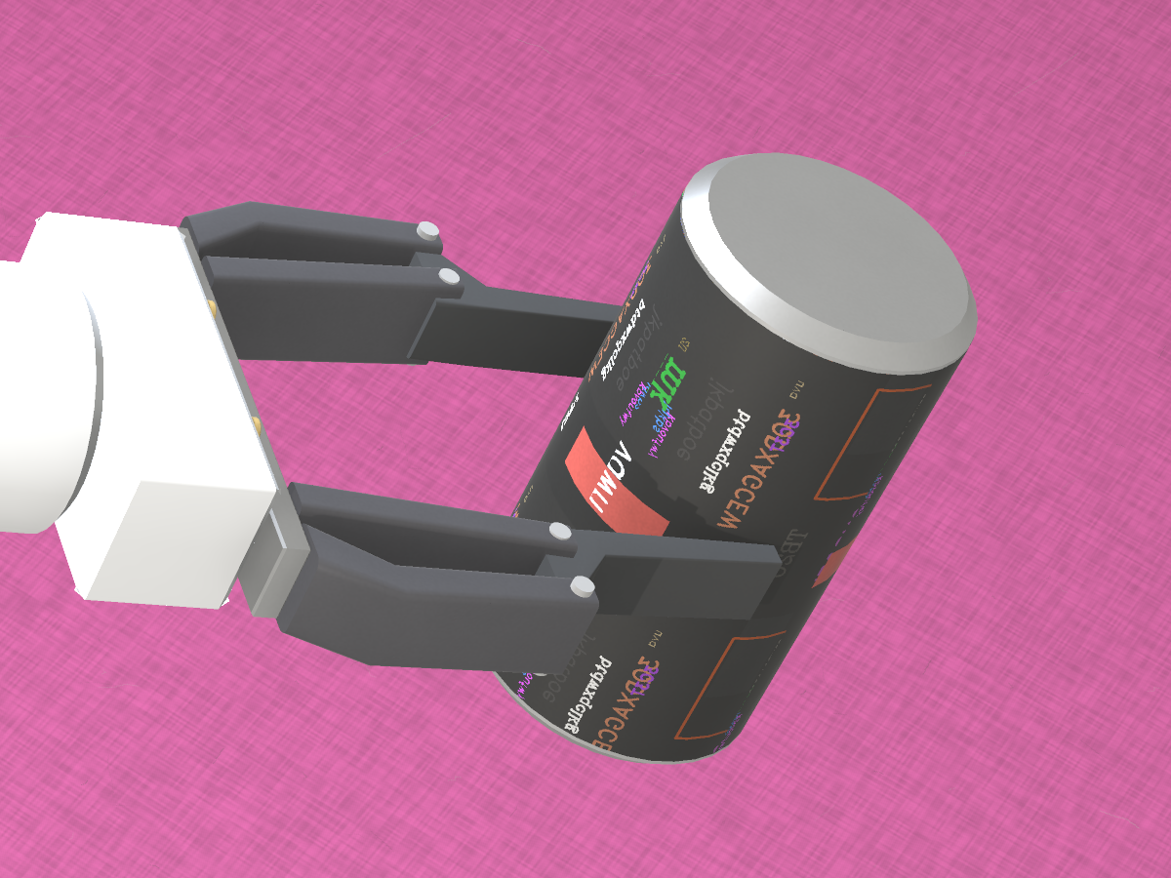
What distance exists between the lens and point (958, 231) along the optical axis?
2.431 m

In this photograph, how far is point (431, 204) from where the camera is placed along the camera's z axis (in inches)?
94.65

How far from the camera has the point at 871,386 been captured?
916 mm

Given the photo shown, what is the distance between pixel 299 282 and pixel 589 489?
74 mm

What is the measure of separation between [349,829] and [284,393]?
261 mm

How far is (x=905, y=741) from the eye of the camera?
2.226 meters

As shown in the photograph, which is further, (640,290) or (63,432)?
(640,290)

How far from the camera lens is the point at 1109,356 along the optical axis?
94.05 inches

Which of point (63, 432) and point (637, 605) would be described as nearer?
point (63, 432)

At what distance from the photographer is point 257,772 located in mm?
2177

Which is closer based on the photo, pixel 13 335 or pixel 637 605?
pixel 13 335

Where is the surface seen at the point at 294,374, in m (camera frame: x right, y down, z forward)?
(-0.147, -0.033, 2.326)

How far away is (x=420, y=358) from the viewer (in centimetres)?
96.6

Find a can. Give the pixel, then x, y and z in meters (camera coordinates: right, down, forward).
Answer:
[743,431], at (0.032, -0.001, 0.923)

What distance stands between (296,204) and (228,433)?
1.520 metres

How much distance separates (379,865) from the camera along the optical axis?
215.2 centimetres

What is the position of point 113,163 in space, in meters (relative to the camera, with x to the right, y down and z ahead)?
(-0.245, -0.143, 2.399)

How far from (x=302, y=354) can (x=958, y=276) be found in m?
0.136
